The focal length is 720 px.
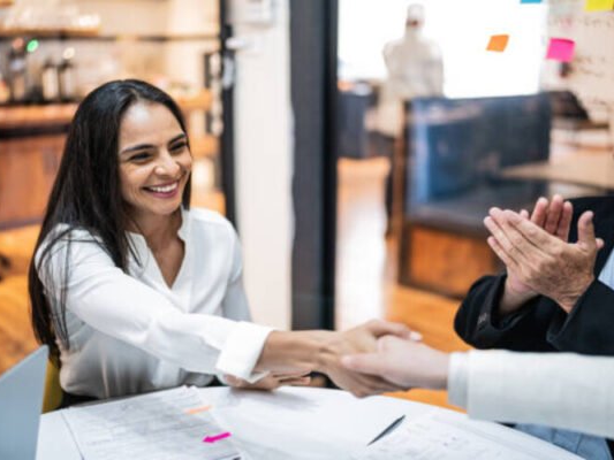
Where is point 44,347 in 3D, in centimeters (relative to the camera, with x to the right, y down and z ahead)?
(-37, 16, 100)

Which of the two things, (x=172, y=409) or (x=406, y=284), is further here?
(x=406, y=284)

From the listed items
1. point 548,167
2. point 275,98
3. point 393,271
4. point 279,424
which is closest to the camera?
point 279,424

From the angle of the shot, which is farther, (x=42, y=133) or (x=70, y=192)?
(x=42, y=133)

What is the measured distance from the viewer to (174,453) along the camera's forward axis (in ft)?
4.27

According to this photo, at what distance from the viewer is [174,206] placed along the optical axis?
1648 millimetres

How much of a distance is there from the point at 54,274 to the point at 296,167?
1.66 meters

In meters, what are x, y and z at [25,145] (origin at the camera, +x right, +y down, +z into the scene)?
(-1.95, -0.59, 4.98)

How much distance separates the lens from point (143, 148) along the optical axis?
5.25 ft

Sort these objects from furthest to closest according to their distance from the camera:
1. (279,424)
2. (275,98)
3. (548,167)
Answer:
(548,167), (275,98), (279,424)

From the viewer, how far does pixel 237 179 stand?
333 centimetres

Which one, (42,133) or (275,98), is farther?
(42,133)

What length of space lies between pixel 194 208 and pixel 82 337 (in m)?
0.45

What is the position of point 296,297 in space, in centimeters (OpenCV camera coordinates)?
(-5, 30, 322)

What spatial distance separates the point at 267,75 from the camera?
10.1 feet

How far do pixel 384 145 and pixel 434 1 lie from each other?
4.99 m

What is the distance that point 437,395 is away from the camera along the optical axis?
2703 millimetres

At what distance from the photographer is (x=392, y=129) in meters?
5.56

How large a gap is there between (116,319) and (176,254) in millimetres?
342

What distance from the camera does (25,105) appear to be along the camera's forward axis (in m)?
5.13

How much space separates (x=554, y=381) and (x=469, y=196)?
3.26 metres

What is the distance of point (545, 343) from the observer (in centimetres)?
162

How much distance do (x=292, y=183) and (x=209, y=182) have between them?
8.27 ft
